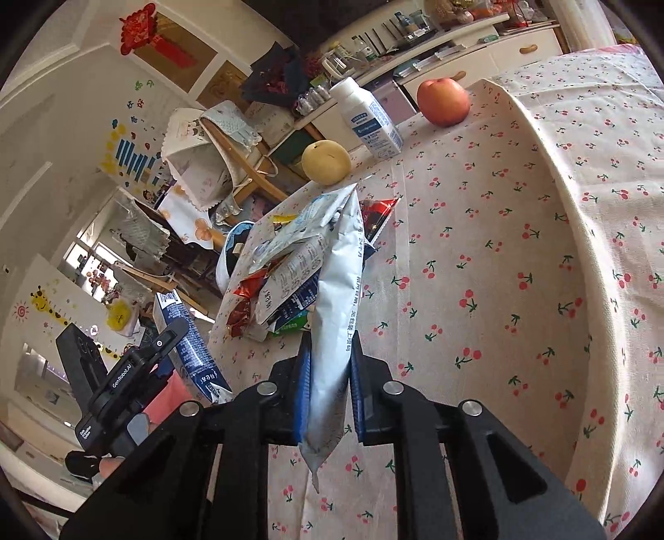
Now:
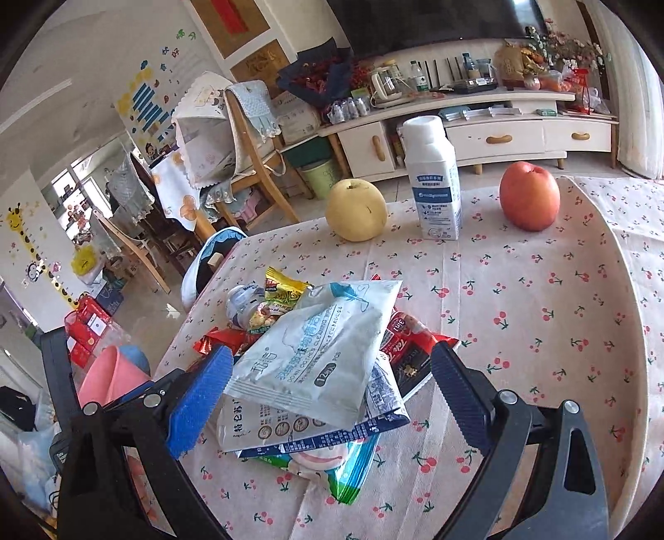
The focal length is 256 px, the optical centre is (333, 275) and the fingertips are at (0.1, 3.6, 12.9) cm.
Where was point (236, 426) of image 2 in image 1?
[267, 304]
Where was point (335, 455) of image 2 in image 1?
[335, 294]
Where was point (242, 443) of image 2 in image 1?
[272, 309]
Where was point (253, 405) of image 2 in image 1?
[276, 284]
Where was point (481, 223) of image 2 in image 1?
[417, 135]
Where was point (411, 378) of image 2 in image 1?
[374, 230]
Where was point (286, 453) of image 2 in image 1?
[304, 308]
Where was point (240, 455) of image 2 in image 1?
[275, 329]
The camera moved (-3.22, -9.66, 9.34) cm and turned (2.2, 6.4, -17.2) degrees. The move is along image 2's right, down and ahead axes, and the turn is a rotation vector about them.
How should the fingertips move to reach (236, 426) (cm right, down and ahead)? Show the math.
In image 1: (267, 304)
Lens distortion: too large to triangulate
Depth by eye ≈ 15.4 cm
Right of the camera ≈ -7.2 cm
Down from the camera ≈ 11.1 cm
Offset = (right, down, depth) − fingertips = (-7.2, 11.1, 15.4) − (0.1, 3.6, 12.9) = (-7.3, 7.5, 2.5) cm
Is that point where the fingertips would close? no
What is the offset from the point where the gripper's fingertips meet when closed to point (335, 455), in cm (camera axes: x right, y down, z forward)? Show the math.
In image 1: (335, 294)
Lens distortion: too large to triangulate
Depth by eye ≈ 13.7 cm
Right of the camera ≈ 0.1 cm
Down from the camera ≈ 11.8 cm
Offset = (right, down, depth) − fingertips = (0.1, 11.8, 13.7) − (0.1, 3.6, 12.9) = (0.0, 8.2, 0.8) cm
Is that point where the fingertips would close? no
